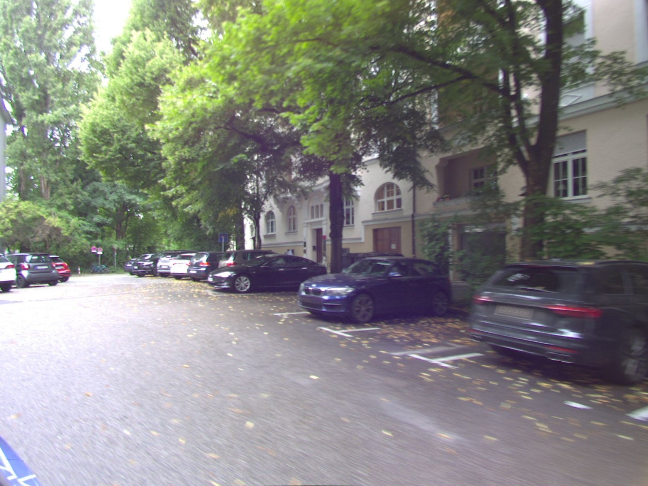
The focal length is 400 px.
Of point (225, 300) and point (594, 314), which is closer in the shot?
point (594, 314)

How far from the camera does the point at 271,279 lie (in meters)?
15.2

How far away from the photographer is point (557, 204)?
8.83 meters

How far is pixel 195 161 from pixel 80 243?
33498 millimetres

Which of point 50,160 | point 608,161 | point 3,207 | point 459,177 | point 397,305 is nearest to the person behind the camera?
point 397,305

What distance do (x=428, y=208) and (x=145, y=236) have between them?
42.4 metres

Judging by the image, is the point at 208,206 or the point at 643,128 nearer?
the point at 643,128

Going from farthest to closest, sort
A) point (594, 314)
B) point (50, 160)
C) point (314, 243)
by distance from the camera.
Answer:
point (50, 160) → point (314, 243) → point (594, 314)

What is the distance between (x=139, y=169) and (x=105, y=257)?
77.5 feet

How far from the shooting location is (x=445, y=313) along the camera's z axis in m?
10.3

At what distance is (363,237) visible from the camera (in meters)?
24.8

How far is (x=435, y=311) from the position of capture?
1001 centimetres

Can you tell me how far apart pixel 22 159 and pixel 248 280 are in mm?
33840

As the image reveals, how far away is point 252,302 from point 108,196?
37.6 m

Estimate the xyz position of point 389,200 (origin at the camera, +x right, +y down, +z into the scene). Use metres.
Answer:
(3.76, -2.40, 23.33)

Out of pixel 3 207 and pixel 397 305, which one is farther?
pixel 3 207

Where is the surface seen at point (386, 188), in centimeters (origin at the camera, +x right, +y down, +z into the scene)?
(366, -307, 2364)

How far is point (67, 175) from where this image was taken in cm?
4378

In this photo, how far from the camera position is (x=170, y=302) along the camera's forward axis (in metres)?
11.4

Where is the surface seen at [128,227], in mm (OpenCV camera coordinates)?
(-27196, -2148, 55711)

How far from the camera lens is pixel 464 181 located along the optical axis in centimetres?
2096

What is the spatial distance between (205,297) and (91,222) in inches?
1395

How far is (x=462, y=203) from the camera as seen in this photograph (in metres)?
18.8
